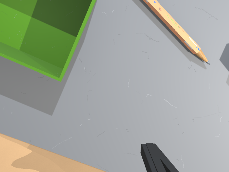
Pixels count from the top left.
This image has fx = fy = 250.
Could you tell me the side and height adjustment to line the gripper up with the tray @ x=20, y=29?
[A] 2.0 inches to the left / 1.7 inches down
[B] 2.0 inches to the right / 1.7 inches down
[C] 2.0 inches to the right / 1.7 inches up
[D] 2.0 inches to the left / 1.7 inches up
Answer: [D]
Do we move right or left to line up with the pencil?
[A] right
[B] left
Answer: [A]
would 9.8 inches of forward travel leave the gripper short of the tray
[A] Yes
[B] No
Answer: [B]
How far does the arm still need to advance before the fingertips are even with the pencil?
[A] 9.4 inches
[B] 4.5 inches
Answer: [B]
